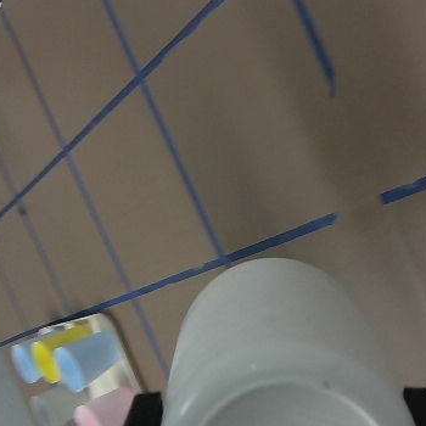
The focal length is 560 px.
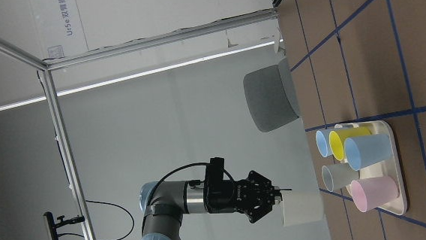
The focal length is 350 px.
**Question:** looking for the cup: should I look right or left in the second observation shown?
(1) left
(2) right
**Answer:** 2

